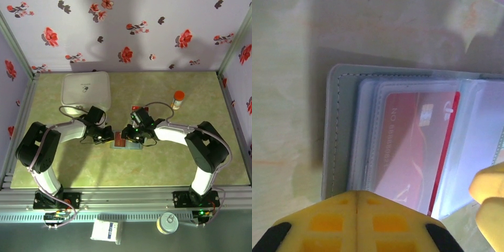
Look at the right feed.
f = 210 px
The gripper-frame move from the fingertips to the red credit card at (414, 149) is three centimetres right, one centimetre up and two centimetres forward.
